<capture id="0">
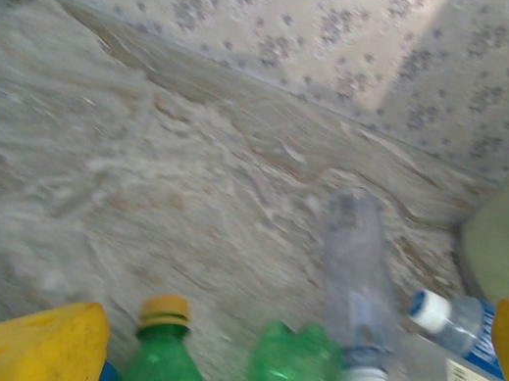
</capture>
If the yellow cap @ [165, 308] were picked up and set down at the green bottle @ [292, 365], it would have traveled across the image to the right.
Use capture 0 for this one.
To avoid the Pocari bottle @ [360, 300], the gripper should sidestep left.
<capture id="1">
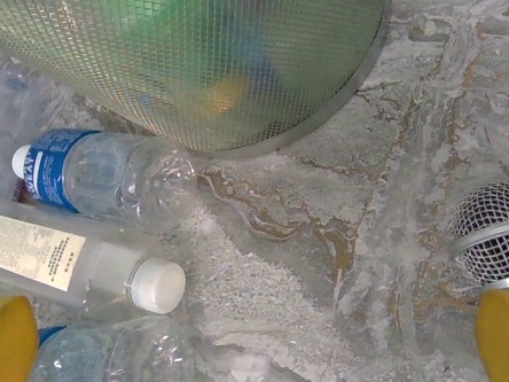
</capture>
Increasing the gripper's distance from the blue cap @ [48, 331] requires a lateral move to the right.
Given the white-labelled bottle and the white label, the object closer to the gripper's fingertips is the white-labelled bottle.
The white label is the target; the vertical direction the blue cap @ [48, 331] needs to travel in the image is up.
